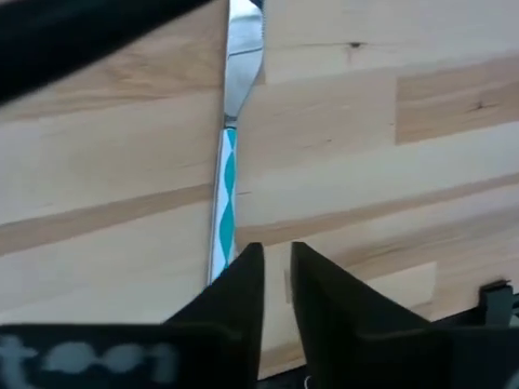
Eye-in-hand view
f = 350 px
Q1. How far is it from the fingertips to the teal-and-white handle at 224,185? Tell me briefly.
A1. The distance from the fingertips to the teal-and-white handle at 224,185 is 7.4 centimeters.

